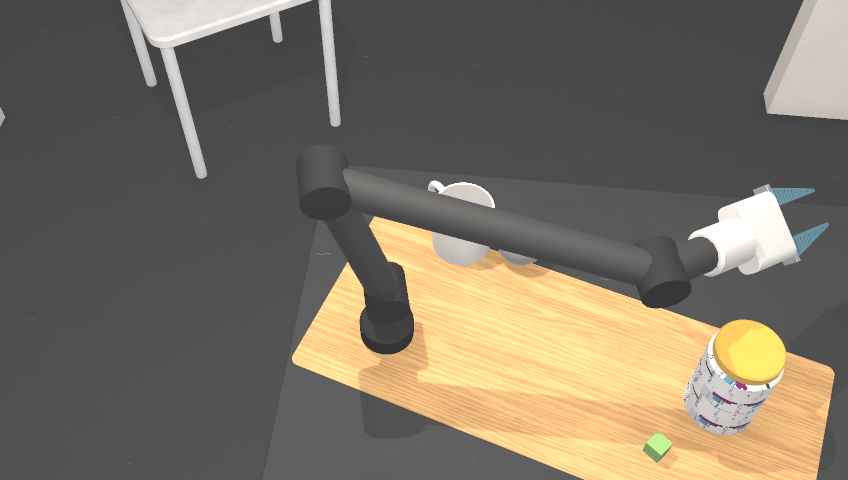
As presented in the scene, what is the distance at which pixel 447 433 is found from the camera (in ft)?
3.621

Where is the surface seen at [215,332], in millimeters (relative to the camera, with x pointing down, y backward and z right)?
(208, -2049, -470)

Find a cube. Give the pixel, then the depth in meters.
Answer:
(657, 446), 1.073 meters

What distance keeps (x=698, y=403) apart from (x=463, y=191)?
0.411 m

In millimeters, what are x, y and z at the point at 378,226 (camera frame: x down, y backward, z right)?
(-19, -1290, -64)

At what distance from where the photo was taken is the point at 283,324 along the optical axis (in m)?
2.065

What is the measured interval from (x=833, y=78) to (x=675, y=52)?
0.447 meters

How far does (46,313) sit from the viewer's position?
207.3 centimetres

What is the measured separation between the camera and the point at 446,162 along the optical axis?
2.364 metres

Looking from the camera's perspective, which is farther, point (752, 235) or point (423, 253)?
point (423, 253)

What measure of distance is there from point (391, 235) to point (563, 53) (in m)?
1.508

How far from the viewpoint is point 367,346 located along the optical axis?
116.6cm

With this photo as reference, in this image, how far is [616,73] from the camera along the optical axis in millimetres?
2573

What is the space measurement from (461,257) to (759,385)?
41.7cm

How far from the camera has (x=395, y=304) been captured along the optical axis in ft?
3.546

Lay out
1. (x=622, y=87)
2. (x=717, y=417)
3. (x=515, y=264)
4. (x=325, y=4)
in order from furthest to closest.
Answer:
(x=622, y=87) > (x=325, y=4) > (x=515, y=264) > (x=717, y=417)

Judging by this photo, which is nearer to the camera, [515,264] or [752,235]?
[752,235]

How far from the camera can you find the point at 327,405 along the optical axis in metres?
1.124
